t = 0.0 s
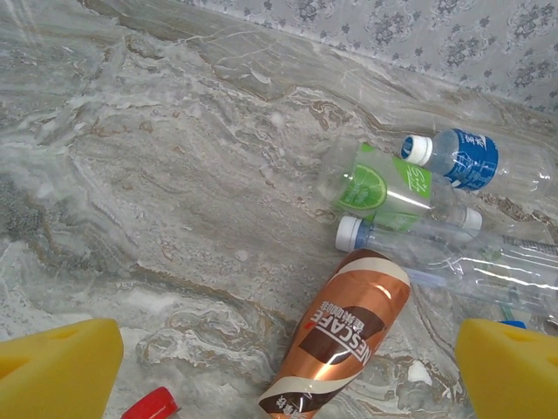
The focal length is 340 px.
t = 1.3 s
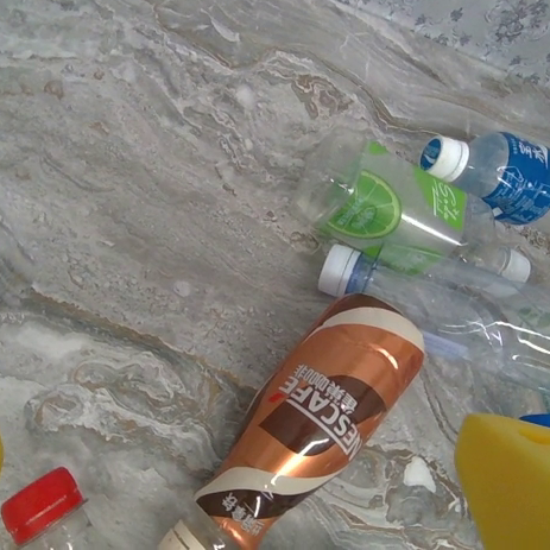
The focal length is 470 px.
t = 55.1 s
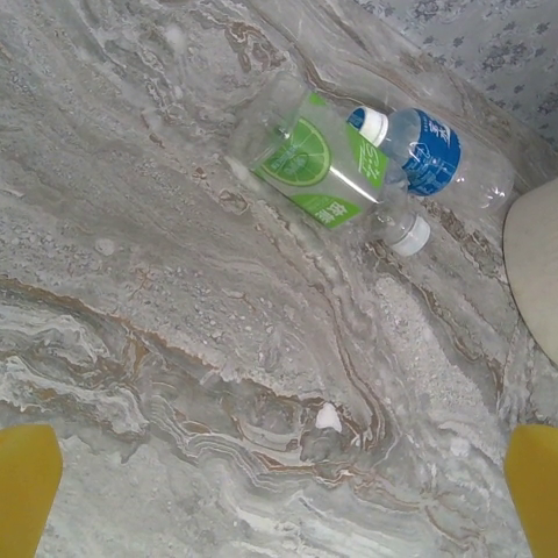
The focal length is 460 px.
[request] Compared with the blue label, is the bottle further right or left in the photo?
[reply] Left.
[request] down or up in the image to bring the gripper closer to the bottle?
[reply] Up.
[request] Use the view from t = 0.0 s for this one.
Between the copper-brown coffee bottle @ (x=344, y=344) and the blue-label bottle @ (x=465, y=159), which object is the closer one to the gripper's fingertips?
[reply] The copper-brown coffee bottle.
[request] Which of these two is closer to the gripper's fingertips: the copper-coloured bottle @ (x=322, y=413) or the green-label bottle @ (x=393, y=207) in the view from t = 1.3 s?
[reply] The copper-coloured bottle.
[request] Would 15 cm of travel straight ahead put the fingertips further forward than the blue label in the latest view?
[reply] No.
